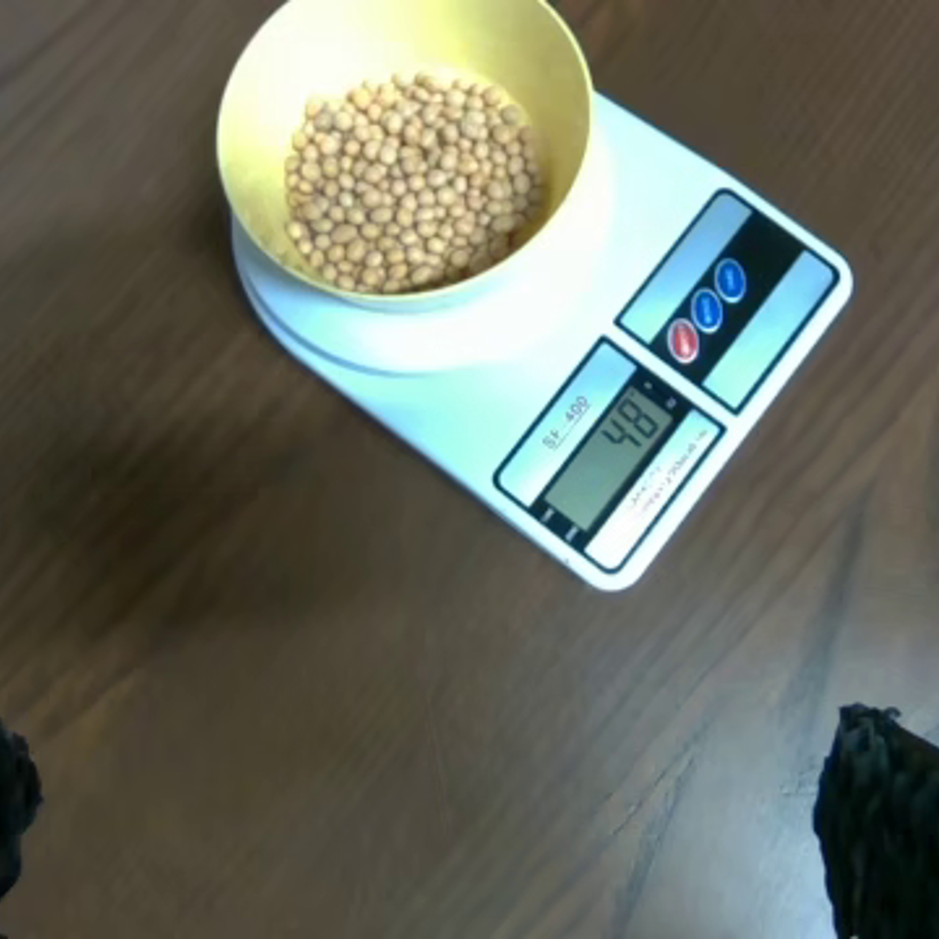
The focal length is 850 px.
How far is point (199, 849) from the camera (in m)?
0.304
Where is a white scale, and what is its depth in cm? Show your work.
Position in the image: (585, 387)
Edge pixels: (408, 441), (646, 124)
Size in pixels = sqrt((646 - 408)^2 + (441 - 124)^2) = 396 px
Actual size ≈ 15.1 cm
Distance = focal length * actual size / size in pixels = 850 * 15.1 / 396 = 32.4 cm
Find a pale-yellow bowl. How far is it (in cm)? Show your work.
Position in the image: (329, 43)
Edge pixels: (220, 155), (585, 155)
Size in pixels = 585 - 220 = 365 px
Actual size ≈ 11.7 cm
Distance = focal length * actual size / size in pixels = 850 * 11.7 / 365 = 27.2 cm
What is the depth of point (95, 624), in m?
0.326
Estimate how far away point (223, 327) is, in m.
0.346
